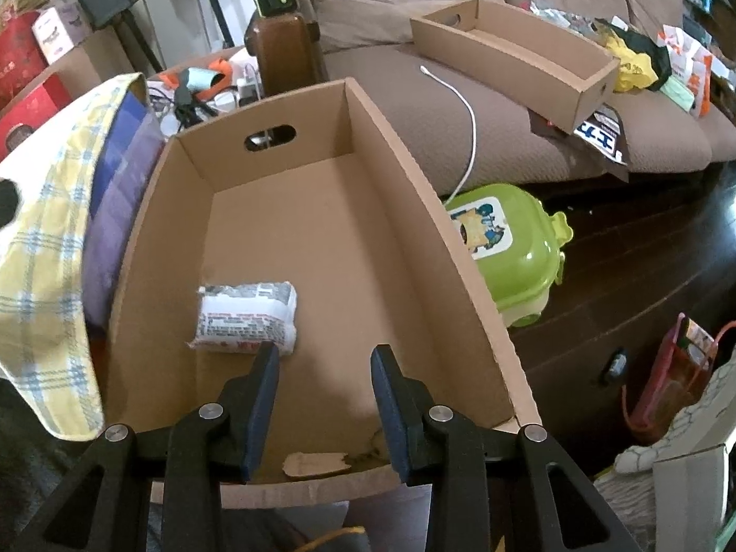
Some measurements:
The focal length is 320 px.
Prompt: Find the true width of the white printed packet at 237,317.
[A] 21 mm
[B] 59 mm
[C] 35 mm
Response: [B] 59 mm

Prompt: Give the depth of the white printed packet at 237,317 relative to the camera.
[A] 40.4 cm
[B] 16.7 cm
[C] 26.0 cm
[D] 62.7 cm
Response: [C] 26.0 cm

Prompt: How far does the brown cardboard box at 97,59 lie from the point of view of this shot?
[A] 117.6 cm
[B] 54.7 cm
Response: [B] 54.7 cm

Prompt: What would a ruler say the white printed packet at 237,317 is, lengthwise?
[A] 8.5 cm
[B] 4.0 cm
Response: [A] 8.5 cm

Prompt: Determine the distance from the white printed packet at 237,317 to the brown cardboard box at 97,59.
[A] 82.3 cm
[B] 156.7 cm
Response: [A] 82.3 cm

